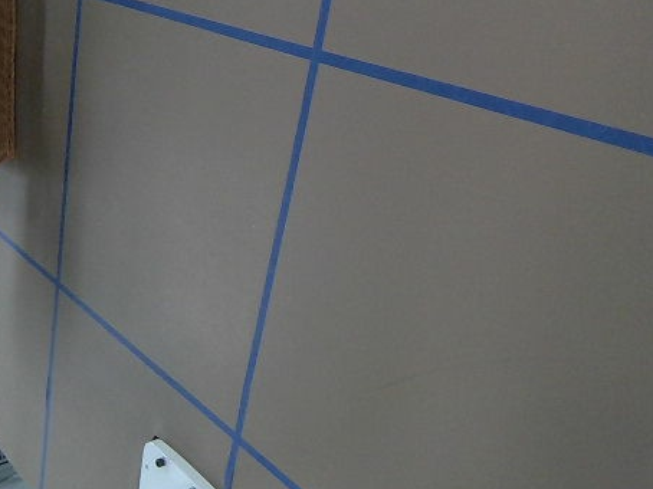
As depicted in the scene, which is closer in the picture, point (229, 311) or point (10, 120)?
point (229, 311)

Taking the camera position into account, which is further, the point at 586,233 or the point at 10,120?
the point at 10,120

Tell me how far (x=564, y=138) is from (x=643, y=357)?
14.2cm

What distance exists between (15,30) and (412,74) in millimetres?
669

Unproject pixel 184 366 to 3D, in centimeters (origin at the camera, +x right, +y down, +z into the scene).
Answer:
(-15.8, 13.5, 73.1)

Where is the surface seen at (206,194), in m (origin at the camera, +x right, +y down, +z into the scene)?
(-0.123, -0.051, 0.671)

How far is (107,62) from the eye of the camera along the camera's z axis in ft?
2.517

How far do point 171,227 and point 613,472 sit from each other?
0.482 m

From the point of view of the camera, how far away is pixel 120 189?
779 mm

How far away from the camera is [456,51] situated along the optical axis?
1.532 ft

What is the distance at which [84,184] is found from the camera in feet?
2.741

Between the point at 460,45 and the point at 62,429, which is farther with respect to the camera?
the point at 62,429

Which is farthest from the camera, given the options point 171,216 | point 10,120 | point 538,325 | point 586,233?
point 10,120

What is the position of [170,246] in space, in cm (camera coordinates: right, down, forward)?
(-17.2, 0.2, 72.4)

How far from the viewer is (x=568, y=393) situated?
0.444 meters

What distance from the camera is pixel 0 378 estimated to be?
43.37 inches

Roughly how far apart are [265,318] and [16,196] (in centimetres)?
54.7

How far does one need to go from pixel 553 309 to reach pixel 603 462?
0.101 metres

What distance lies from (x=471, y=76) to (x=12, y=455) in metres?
1.025

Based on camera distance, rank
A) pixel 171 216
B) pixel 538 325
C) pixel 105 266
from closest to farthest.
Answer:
pixel 538 325
pixel 171 216
pixel 105 266

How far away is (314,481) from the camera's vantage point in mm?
613

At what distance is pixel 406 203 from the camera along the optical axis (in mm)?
511

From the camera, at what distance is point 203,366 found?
70.8 centimetres
